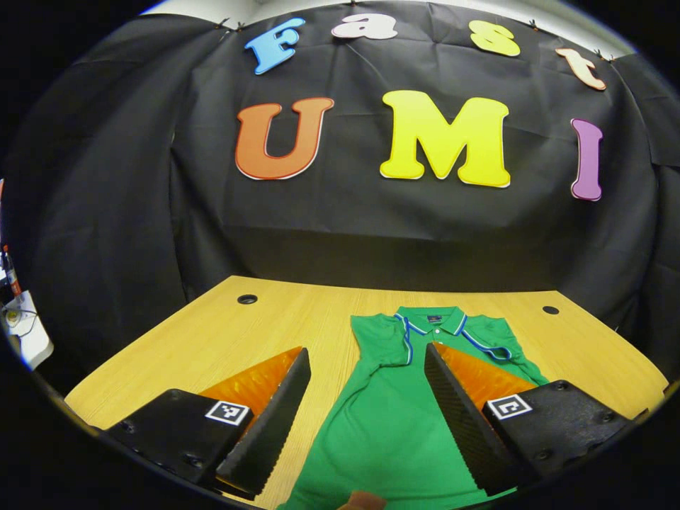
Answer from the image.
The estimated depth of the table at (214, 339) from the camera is 0.38 meters.
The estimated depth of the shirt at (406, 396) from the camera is 0.26 meters.
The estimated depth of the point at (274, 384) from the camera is 0.09 meters.
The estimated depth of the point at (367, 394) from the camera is 0.27 meters.
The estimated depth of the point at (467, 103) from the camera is 0.40 meters.
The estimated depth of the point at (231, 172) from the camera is 0.58 meters.
